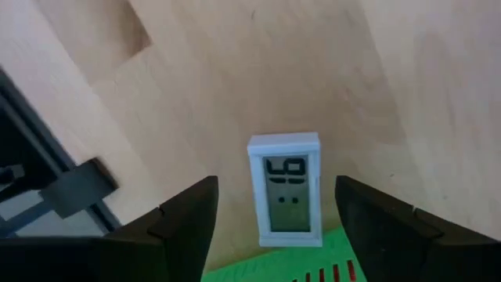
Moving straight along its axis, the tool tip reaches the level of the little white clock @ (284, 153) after 21 millimeters.
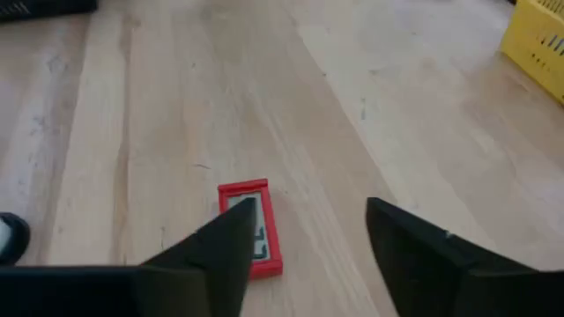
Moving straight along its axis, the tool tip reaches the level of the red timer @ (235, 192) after 82 millimeters.
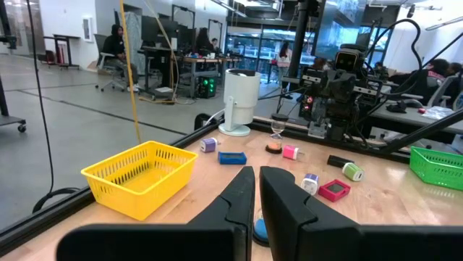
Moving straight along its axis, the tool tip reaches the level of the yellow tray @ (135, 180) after 267 millimeters.
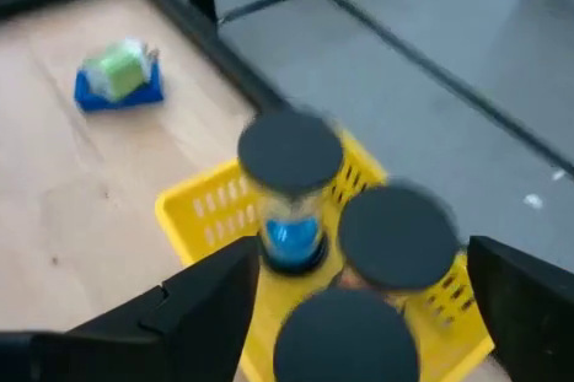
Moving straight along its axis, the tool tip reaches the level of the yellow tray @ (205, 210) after 107 millimeters.
